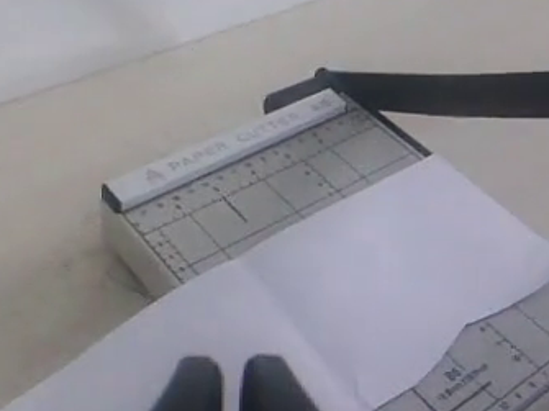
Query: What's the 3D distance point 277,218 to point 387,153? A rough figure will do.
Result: 0.09 meters.
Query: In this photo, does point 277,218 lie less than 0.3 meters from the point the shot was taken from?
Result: Nope.
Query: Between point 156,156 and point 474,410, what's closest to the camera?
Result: Point 474,410.
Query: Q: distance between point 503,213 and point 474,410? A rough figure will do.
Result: 0.13 meters.
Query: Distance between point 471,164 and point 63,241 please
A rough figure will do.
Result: 0.27 meters.
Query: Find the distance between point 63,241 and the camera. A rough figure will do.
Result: 0.45 meters.
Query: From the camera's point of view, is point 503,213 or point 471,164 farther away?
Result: Point 471,164.
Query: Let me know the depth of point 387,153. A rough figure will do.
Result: 0.48 meters.
